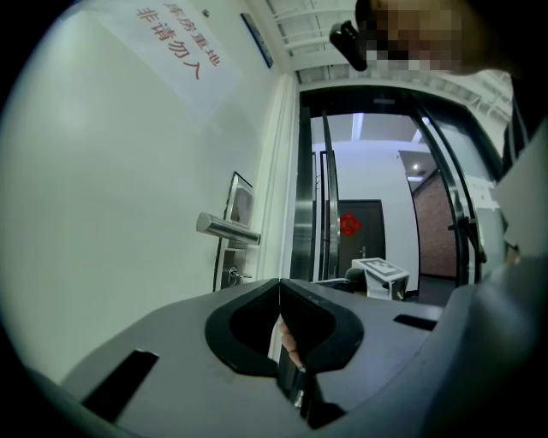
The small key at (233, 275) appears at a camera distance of 0.23 metres.
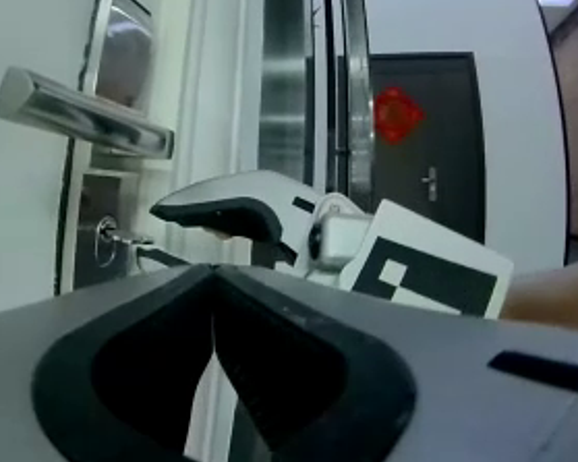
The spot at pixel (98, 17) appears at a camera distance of 0.16 metres.
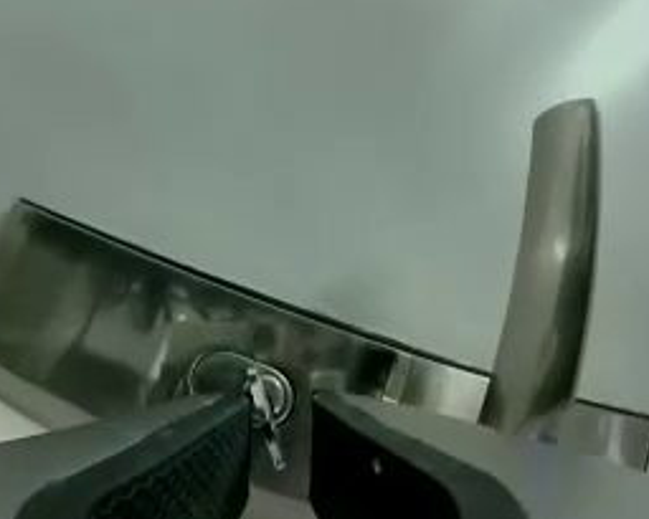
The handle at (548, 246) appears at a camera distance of 0.11 metres.
